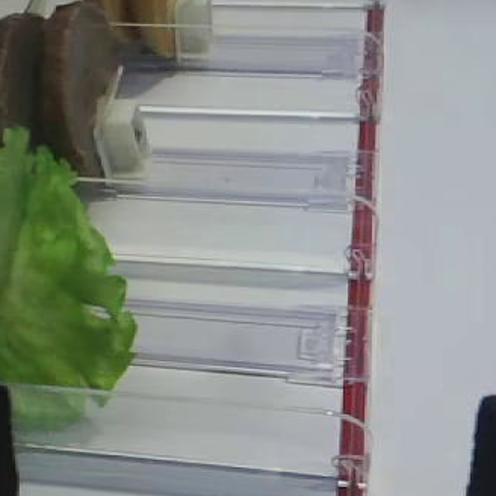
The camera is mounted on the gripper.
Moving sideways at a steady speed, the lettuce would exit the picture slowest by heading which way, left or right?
right
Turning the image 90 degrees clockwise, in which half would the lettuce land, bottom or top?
top
